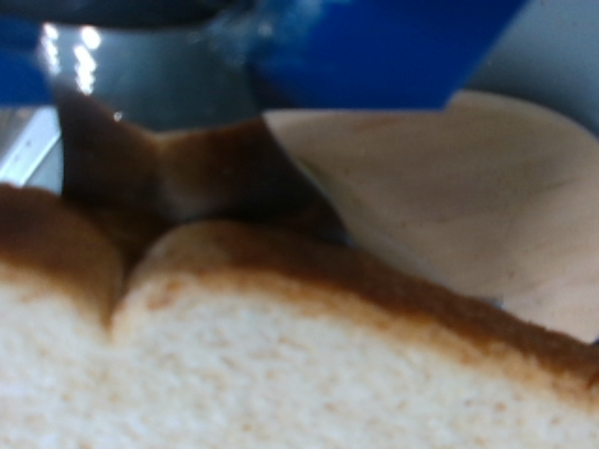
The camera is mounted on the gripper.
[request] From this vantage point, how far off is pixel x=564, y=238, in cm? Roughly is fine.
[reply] ~16 cm
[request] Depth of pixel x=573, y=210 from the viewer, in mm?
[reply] ~154 mm
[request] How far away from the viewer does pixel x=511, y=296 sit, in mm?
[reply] ~168 mm
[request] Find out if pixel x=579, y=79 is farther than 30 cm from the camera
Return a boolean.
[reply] false
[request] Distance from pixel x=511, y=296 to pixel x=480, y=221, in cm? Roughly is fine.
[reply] ~3 cm
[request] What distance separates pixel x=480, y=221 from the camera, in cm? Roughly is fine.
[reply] ~16 cm
